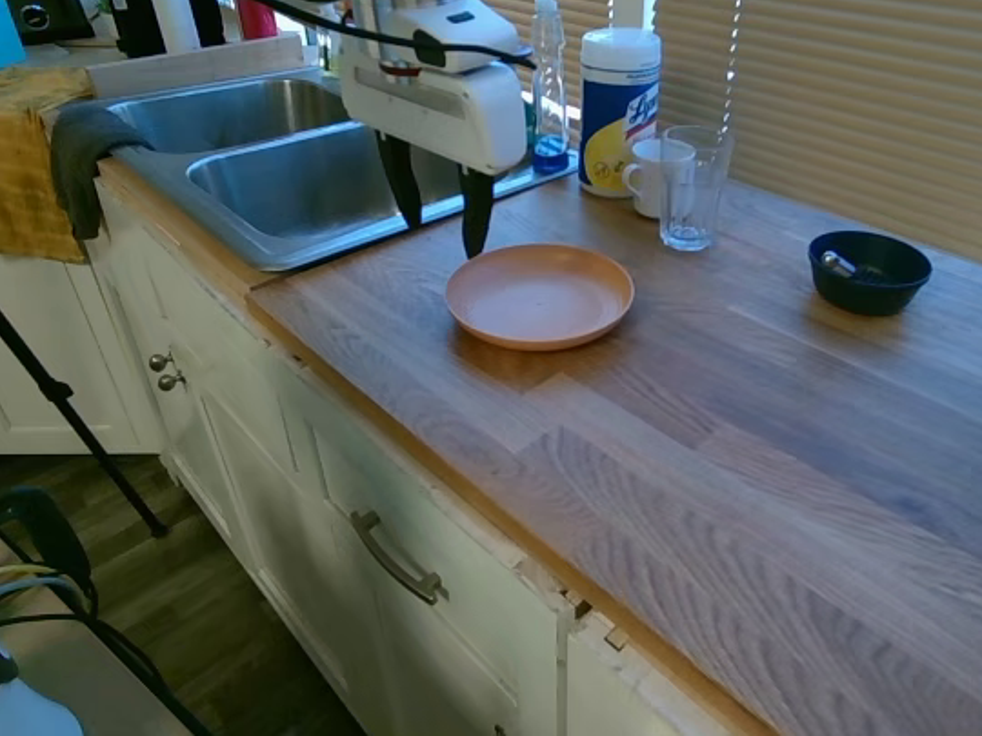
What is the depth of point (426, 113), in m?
0.57
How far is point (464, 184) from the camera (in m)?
0.59
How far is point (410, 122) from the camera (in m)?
0.59
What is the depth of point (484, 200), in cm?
60.6
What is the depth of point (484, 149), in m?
0.54
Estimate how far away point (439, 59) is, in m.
0.51
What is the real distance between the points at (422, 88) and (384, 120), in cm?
6.7
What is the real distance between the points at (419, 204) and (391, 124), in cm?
9.4
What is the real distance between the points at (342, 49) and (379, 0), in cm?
11.2
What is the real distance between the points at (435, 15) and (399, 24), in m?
0.03
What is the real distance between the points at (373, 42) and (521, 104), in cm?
11.7
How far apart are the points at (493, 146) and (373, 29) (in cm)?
12.1
